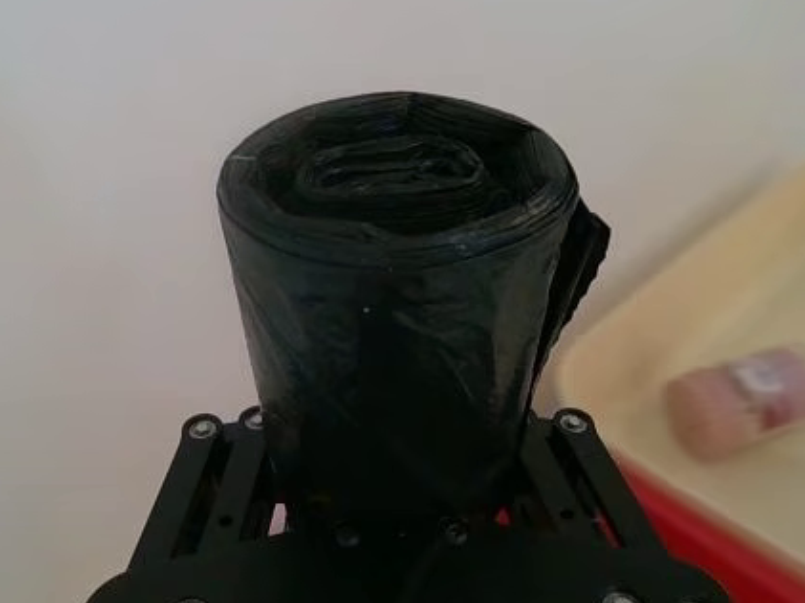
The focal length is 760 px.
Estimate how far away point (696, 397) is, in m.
0.451
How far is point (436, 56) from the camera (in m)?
0.340
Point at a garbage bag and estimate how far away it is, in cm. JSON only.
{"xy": [389, 301], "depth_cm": 9.9}
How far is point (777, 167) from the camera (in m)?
0.601
